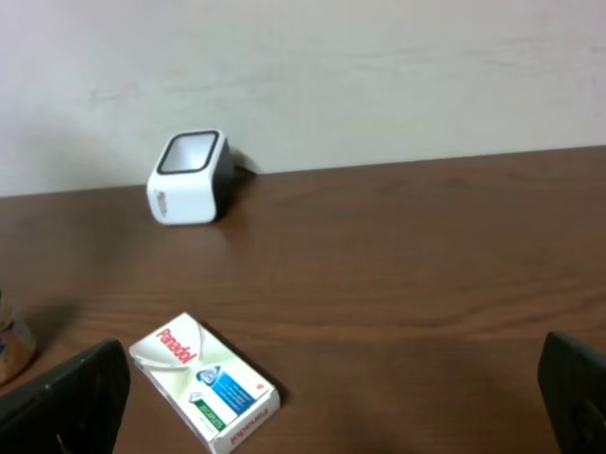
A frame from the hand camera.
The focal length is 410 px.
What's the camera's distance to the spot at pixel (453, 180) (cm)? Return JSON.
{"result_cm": 51.1}
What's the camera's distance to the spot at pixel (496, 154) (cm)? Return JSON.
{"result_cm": 55.6}
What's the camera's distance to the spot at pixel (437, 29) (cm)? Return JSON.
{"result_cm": 49.1}
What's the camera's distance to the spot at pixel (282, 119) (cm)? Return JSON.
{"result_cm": 58.3}
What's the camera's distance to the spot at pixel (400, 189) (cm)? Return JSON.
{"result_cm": 51.5}
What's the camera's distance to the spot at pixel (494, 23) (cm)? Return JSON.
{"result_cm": 47.7}
